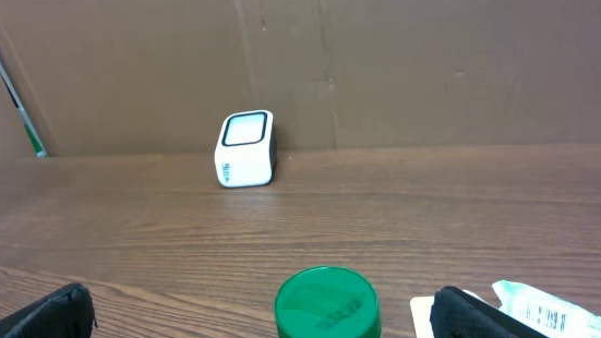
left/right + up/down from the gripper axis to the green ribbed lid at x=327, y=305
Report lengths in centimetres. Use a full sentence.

The alignment correction needed for the green ribbed lid at x=327, y=305 in the tool frame is 3.8 centimetres to the right and 9.5 centimetres down.

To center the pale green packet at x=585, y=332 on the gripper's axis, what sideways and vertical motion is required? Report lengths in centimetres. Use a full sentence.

The in-plane displacement from the gripper axis to the pale green packet at x=585, y=332 amounts to 18.7 centimetres to the right and 9.9 centimetres down.

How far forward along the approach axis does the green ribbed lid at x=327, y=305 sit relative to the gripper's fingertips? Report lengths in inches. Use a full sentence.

The remaining forward travel before the fingers are even with the green ribbed lid at x=327, y=305 is 3.7 inches.

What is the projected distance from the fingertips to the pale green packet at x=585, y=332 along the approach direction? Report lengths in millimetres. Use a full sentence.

The axial distance from the jaws to the pale green packet at x=585, y=332 is 78 millimetres.

